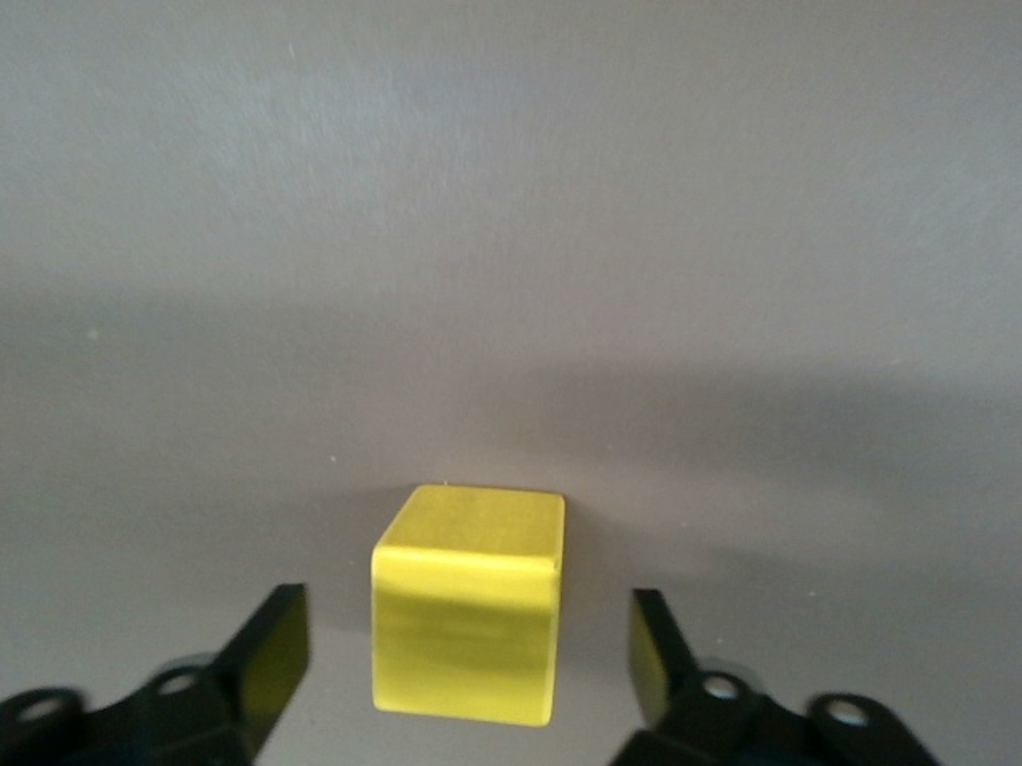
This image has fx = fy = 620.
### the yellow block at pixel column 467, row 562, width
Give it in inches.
1.9 in.

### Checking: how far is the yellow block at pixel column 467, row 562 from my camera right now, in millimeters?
157 mm.

